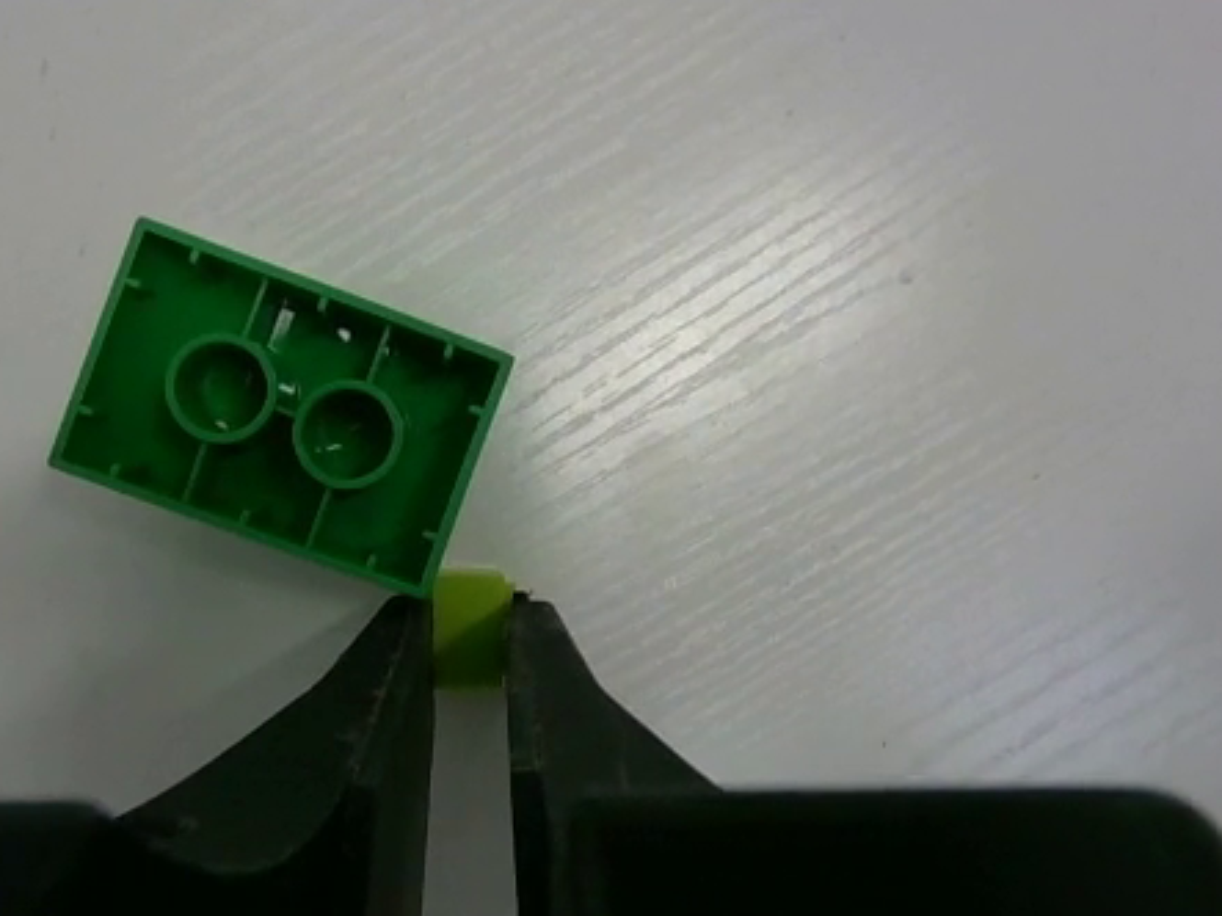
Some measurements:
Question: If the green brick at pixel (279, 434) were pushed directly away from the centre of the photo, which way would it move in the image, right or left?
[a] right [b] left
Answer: b

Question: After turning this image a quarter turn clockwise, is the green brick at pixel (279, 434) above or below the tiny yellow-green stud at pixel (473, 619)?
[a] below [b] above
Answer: b

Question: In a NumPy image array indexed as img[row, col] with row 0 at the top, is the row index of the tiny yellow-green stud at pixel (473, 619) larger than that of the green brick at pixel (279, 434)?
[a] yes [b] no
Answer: a

